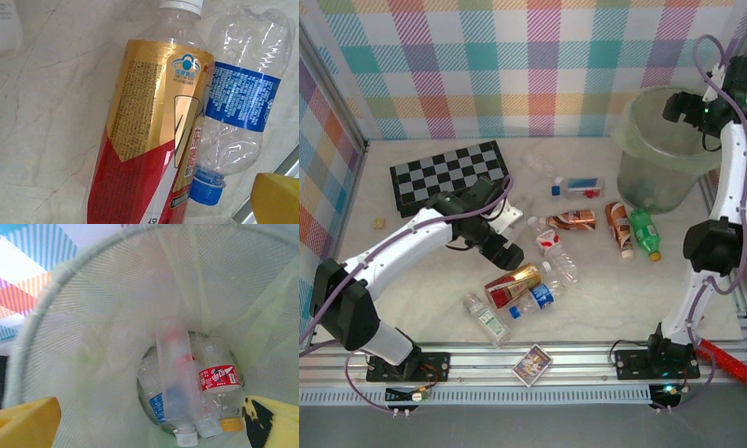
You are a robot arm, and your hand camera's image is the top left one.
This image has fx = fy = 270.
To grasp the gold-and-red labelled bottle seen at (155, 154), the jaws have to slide right.
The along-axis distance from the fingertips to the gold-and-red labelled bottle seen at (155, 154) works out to 0.064 metres.
